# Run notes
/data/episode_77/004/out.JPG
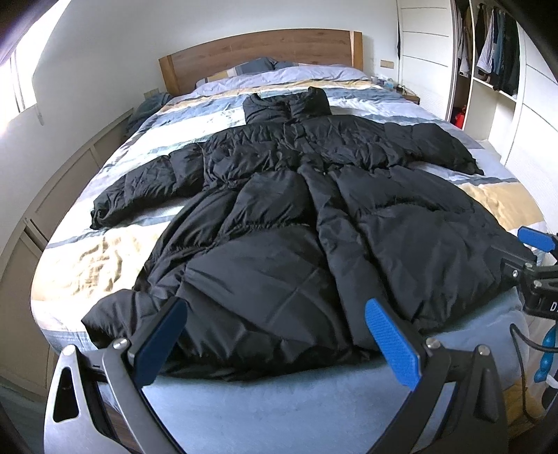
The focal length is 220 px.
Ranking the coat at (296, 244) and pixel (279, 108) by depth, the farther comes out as pixel (279, 108).
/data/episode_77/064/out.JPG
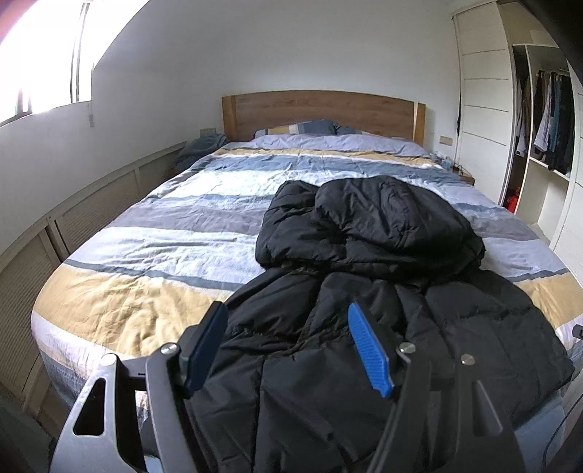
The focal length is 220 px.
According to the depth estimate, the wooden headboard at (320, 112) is 164.4cm from the camera.
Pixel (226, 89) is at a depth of 159.2cm.
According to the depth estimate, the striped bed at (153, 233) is 51.8cm from the camera.
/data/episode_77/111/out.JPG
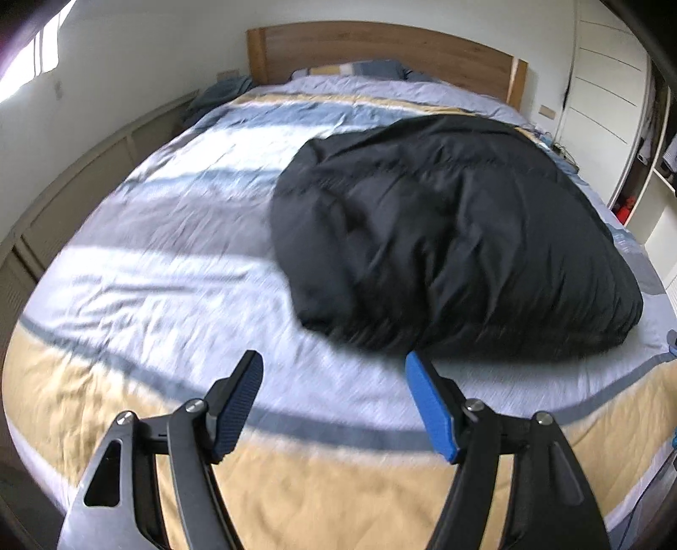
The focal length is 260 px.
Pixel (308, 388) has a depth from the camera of 21.0cm.
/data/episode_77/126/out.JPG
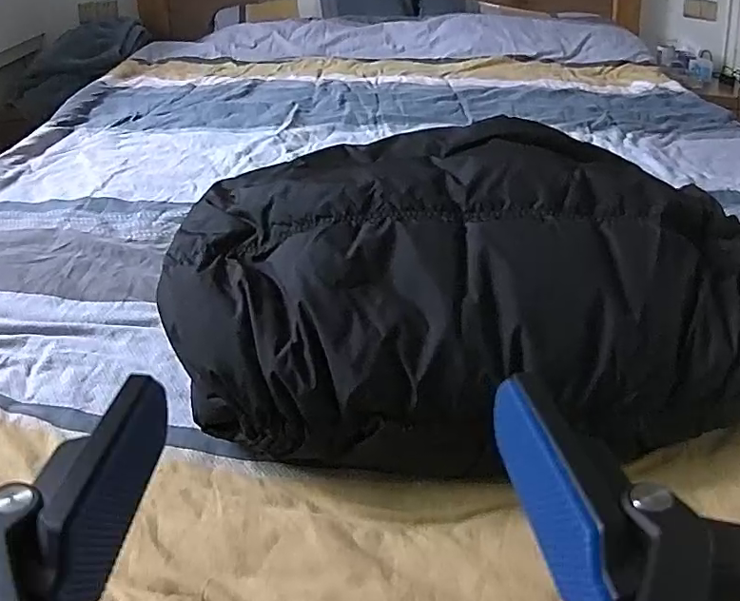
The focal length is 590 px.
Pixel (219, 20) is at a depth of 173.3cm.
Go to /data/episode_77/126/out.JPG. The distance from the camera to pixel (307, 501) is 39.8cm.
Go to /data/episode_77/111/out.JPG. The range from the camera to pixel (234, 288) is 27.7cm.
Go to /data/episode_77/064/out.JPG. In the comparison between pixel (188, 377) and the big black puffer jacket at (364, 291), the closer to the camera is pixel (188, 377).
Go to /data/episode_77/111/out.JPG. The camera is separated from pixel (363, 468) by 16.5cm.
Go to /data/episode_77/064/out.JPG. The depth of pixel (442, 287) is 27.0cm.
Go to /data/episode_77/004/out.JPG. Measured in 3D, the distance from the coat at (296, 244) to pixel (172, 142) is 71.1cm.
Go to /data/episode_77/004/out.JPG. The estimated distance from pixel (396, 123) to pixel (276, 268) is 60.4cm.
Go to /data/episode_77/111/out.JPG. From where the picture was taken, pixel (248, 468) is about 15.9cm away.
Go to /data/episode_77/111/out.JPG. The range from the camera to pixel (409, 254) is 17.4cm.
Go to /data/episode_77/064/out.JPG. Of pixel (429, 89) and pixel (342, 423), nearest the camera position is pixel (342, 423).
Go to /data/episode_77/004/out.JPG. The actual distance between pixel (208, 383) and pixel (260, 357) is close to 7.8cm.
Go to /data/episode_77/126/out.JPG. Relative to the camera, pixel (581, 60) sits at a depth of 151.9cm.
